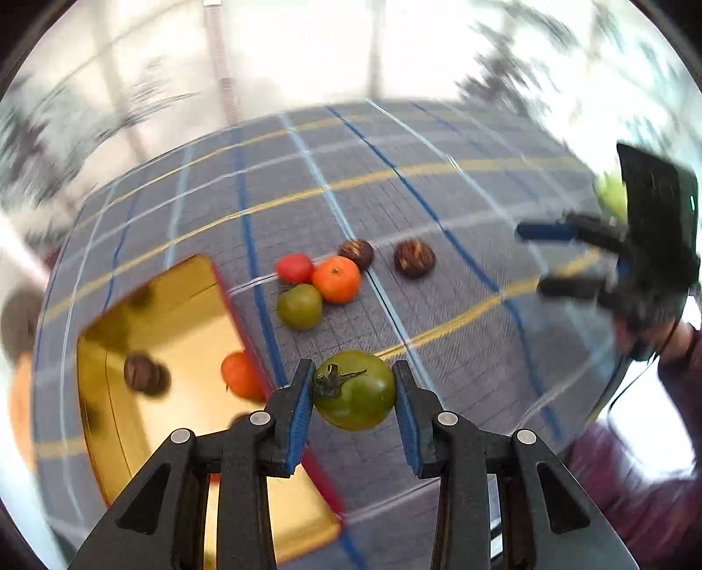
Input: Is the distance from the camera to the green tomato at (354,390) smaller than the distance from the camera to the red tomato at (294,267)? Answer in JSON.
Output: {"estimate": true}
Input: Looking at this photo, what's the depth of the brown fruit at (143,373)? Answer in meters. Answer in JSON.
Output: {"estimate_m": 0.174}
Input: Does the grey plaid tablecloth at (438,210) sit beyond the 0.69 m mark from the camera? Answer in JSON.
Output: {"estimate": false}
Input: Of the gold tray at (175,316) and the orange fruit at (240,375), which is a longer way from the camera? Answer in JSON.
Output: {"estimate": "gold tray"}
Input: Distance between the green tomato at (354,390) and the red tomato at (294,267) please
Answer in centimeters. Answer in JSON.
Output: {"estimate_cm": 14.8}
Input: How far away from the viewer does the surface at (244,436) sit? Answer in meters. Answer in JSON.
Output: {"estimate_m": 0.066}
